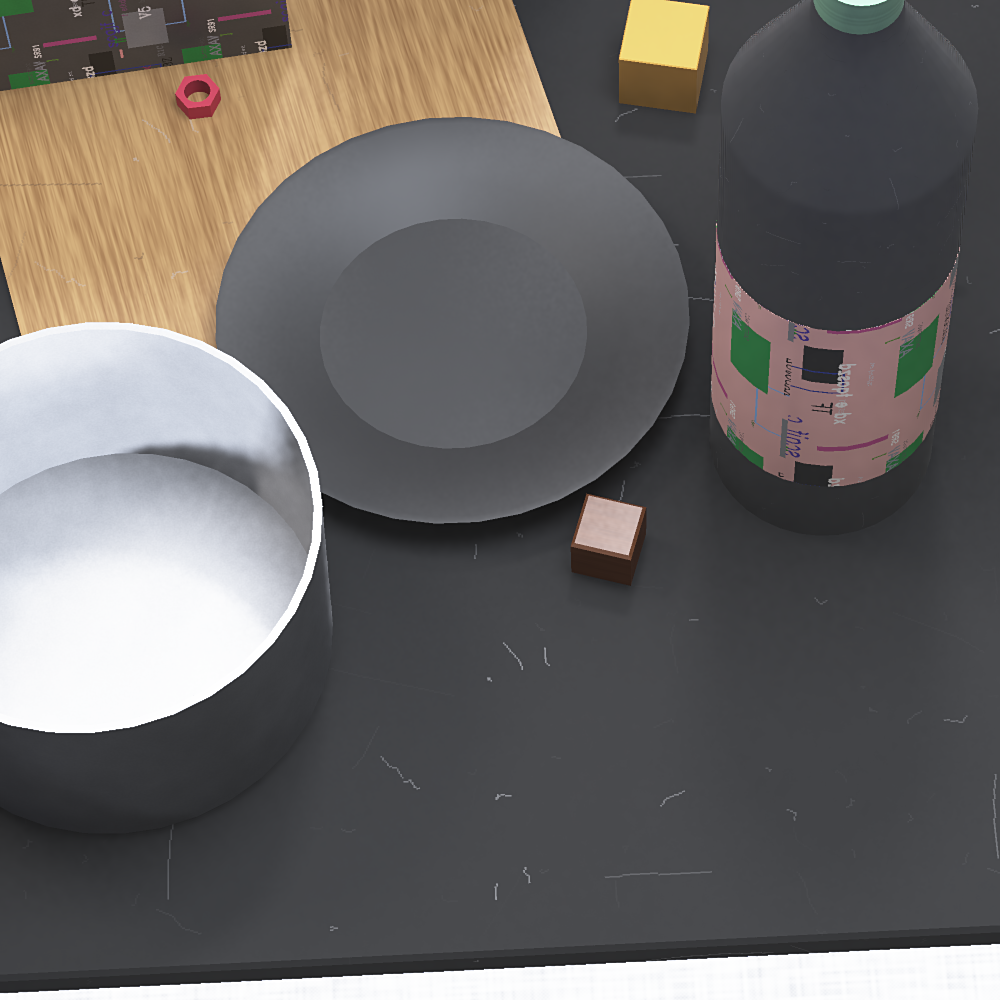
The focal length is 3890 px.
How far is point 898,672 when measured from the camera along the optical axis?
148.9cm

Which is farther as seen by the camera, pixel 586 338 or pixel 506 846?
pixel 586 338

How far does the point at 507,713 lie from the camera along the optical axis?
4.874ft

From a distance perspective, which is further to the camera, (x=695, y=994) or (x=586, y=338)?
(x=586, y=338)

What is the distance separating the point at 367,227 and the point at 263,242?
1.73 inches

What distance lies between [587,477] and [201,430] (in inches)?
5.94

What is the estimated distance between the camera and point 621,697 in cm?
148.7

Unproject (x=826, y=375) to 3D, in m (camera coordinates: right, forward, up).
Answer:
(0.118, 1.410, 0.045)

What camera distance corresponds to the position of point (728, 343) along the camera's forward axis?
143.6cm

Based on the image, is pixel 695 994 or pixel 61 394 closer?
pixel 695 994

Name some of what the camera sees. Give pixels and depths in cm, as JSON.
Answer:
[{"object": "plate", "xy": [458, 316], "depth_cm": 156.3}, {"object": "cube", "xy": [608, 539], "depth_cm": 149.3}]

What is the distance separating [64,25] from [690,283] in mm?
277

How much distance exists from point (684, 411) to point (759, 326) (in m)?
0.150

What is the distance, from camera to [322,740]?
1482 millimetres

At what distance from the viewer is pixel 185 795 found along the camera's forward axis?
4.743 ft

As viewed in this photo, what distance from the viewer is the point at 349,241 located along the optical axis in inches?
62.13

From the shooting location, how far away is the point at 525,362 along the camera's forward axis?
1552 mm

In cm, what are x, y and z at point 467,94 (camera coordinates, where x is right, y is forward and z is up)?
(-1.4, 161.9, 16.9)
